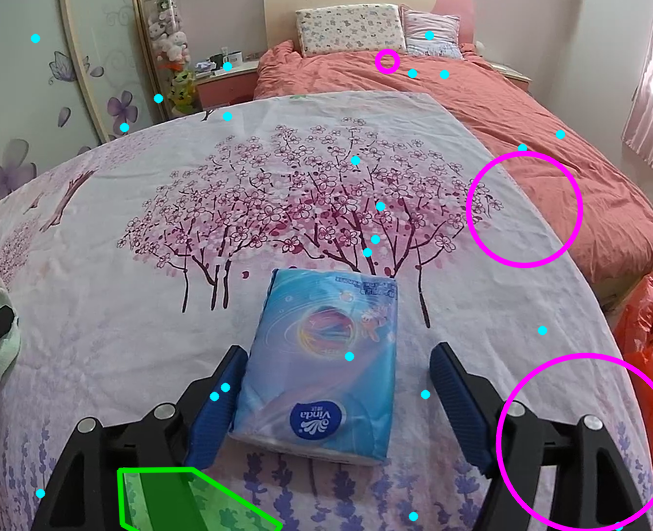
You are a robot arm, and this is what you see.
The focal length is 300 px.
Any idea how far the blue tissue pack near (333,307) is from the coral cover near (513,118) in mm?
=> Roughly 1253 mm.
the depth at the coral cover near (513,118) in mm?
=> About 919 mm from the camera.
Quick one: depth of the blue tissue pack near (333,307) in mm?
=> It's about 108 mm away.
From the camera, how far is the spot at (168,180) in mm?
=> 214 mm from the camera.
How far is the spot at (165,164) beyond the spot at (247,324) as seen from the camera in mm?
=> The spot at (165,164) sits 102 mm further back.
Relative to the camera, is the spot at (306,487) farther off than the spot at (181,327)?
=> No
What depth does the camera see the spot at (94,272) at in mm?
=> I'd estimate 157 mm.
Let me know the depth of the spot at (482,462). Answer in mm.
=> Maybe 57 mm.
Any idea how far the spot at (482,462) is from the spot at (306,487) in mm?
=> Approximately 64 mm.
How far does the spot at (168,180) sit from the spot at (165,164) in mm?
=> My estimate is 33 mm.
